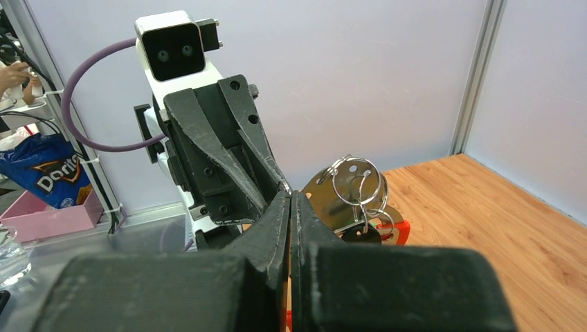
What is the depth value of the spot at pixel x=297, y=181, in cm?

85.2 centimetres

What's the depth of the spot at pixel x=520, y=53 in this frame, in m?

0.714 metres

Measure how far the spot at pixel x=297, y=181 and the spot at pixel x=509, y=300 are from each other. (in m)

0.531 metres

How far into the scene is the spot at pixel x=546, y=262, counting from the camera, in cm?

56.4 centimetres

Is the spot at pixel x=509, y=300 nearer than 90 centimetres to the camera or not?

yep

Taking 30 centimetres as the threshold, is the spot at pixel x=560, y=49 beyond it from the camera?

yep

